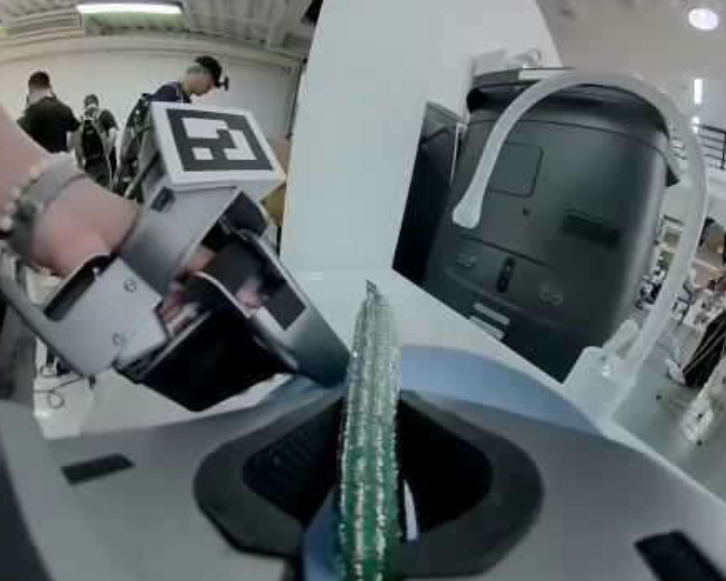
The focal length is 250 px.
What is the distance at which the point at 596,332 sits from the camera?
393 mm

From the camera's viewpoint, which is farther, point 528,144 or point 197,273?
point 528,144

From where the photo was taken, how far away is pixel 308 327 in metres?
0.13

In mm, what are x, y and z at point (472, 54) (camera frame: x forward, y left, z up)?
(1219, -748, 1646)

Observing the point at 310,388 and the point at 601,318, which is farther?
the point at 601,318

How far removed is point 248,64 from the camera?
2.33 metres

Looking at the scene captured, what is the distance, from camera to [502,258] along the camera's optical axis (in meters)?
0.54

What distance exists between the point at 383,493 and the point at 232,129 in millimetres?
182

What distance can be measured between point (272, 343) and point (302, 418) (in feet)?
0.17

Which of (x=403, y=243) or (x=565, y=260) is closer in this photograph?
(x=565, y=260)

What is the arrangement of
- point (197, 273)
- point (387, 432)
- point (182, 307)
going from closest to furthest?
point (387, 432) → point (197, 273) → point (182, 307)

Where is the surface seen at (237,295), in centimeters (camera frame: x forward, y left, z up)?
(11.5, 6.1, -0.3)

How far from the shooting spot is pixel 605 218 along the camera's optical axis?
0.35 meters

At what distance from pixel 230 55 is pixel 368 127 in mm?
3443

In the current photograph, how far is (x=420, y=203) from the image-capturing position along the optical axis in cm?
89.7

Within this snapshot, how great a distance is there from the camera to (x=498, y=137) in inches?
8.04

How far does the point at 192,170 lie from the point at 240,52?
151.74 inches

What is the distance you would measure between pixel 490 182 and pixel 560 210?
0.611 feet

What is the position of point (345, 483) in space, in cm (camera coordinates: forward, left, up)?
(7.1, 0.6, -6.3)

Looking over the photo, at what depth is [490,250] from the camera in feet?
1.86

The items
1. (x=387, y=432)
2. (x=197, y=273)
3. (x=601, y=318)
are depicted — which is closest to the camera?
(x=387, y=432)

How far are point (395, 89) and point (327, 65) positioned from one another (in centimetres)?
17.2

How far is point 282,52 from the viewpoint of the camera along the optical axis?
7.910ft
